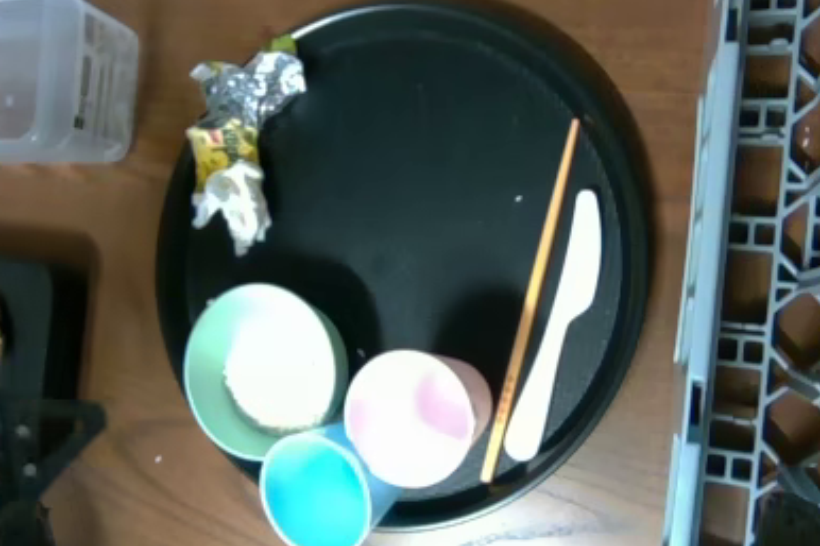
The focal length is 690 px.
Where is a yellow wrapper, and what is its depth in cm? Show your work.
Position in the image: (224, 145)
Edges: (194, 157), (256, 144)
Size in the image = sqrt((256 - 194)**2 + (157 - 144)**2) = 63 px
Physical size ~ 4.8 cm
Distance = focal length * physical size / size in the image = 690 * 4.8 / 63 = 52.6 cm
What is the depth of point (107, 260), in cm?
58.5
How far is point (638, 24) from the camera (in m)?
0.429
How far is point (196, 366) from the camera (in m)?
0.496
